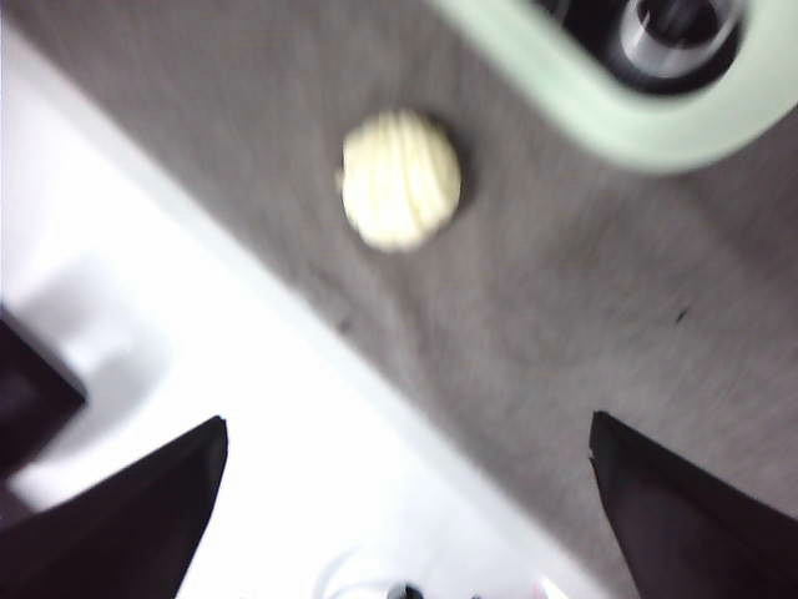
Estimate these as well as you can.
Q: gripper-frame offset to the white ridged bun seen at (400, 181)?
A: 4 mm to the left, then 32 mm up, then 136 mm forward
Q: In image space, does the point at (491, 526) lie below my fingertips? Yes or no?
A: Yes
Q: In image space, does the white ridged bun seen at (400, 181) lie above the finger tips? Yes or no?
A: Yes
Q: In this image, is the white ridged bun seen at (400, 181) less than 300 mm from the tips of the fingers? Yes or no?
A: Yes
